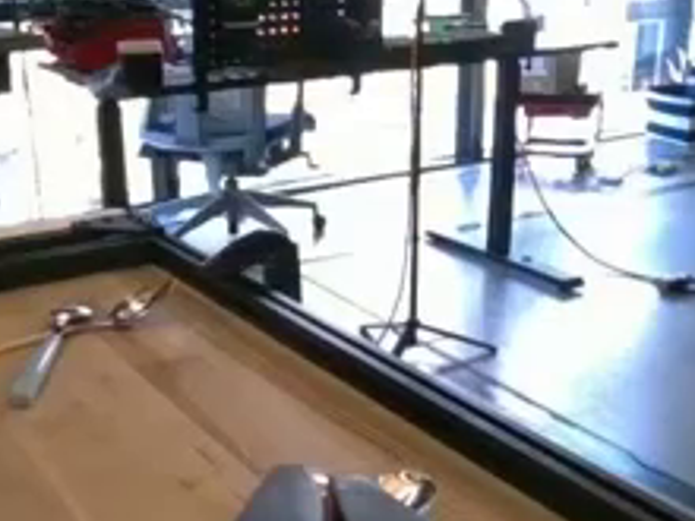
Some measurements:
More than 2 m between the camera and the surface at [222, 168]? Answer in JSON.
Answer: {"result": true}
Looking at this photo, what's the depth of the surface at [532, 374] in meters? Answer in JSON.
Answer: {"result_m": 2.77}
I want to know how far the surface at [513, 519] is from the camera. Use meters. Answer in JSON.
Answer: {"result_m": 0.45}
